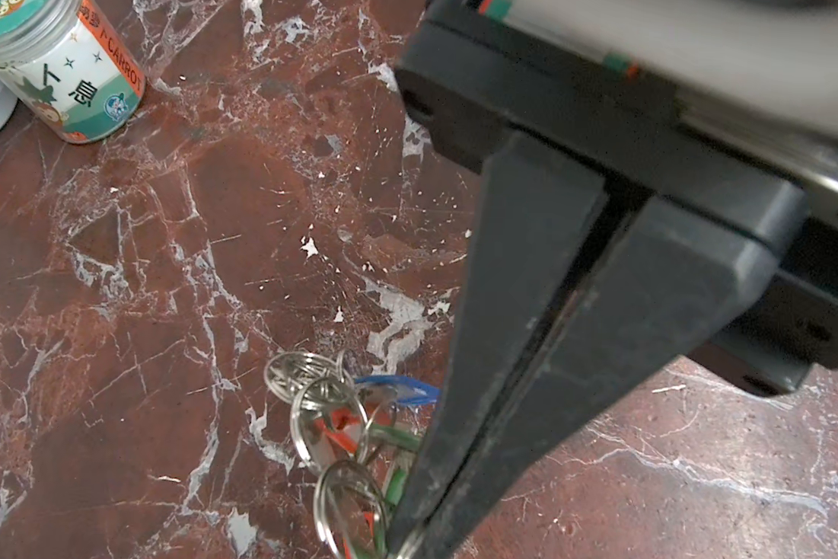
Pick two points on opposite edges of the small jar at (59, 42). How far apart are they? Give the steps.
True span ~ 7.8 cm
Endpoints: (6, 83), (101, 12)
Span in pixels = sqrt((101 - 6)**2 + (83 - 12)**2) = 119 px
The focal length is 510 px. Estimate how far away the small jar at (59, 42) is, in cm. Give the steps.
Distance = focal length * true span / span in pixels = 510 * 7.8 / 119 = 33.4 cm
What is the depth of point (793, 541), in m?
0.215
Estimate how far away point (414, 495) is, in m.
0.099
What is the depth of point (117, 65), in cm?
37.6
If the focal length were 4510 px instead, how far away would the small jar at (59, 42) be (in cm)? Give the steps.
Distance = focal length * true span / span in pixels = 4510 * 7.8 / 119 = 295.6 cm
